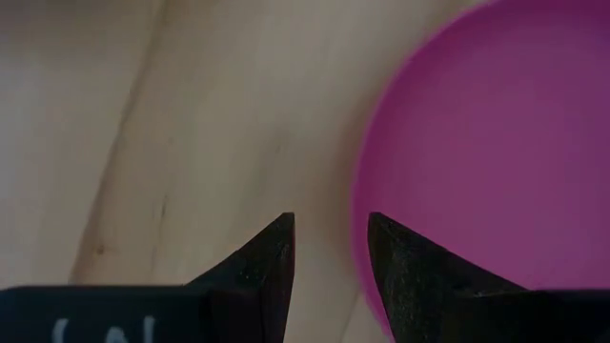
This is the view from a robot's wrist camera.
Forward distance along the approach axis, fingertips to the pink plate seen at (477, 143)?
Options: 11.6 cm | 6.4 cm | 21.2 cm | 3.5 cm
6.4 cm
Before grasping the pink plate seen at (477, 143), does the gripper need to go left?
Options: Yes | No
No
